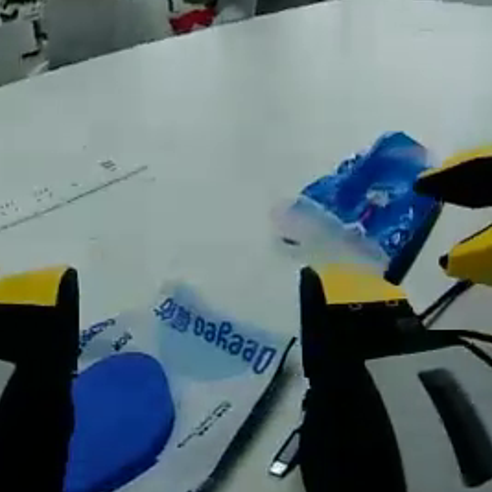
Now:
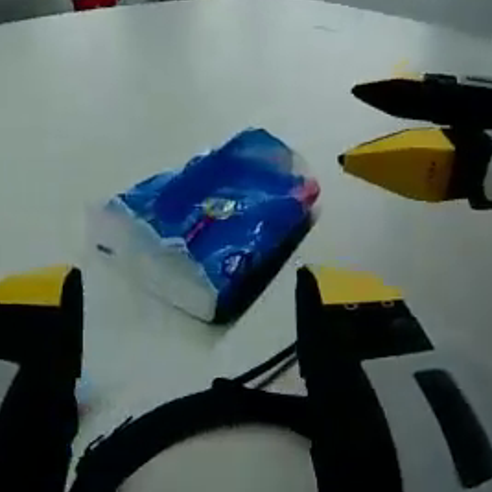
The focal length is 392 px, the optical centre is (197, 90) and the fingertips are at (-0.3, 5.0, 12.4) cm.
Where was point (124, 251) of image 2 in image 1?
[308, 240]
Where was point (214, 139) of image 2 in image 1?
[355, 144]
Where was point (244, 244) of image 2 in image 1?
[400, 224]
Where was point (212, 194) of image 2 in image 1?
[371, 187]
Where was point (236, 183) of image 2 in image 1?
[388, 177]
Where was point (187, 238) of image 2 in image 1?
[361, 222]
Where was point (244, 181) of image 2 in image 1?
[393, 175]
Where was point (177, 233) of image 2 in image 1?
[353, 220]
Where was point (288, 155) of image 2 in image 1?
[422, 152]
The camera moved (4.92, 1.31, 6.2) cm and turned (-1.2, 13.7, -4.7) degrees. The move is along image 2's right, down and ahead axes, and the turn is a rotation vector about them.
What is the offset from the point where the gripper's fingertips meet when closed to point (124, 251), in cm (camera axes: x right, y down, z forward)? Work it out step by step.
Match in image 1: (308, 240)
Lens distortion: too large to triangulate
Depth by eye ≈ 20.7 cm
Right of the camera ≈ -4.1 cm
Down from the camera ≈ 9.1 cm
Offset = (right, down, depth) - fingertips = (-4.1, 9.1, 20.7) - (-0.3, 5.0, 12.4) = (-3.8, 4.1, 8.3) cm
If I closed now, would that point be between the fingertips? no
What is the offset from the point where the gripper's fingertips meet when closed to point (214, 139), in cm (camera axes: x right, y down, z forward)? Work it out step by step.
Match in image 1: (355, 144)
Lens distortion: too large to triangulate
Depth by eye ≈ 38.5 cm
Right of the camera = (x - centre x) · depth / focal length = (214 - 197) · 38.5 / 392 = 1.7 cm
Down from the camera = (y - centre y) · depth / focal length = (139 - 90) · 38.5 / 392 = 4.8 cm
Offset = (right, down, depth) - fingertips = (1.7, 4.8, 38.5) - (-0.3, 5.0, 12.4) = (2.0, -0.2, 26.1) cm
If I closed now, would that point be between the fingertips? no
